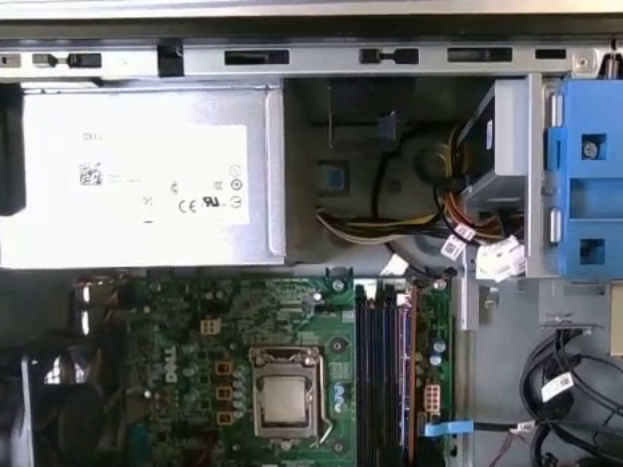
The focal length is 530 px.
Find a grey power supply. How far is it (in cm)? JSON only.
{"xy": [127, 179], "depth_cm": 23.1}
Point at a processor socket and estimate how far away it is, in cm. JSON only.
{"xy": [284, 399], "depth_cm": 37.9}
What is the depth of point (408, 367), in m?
0.367
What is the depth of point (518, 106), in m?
0.224
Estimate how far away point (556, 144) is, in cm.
22.2
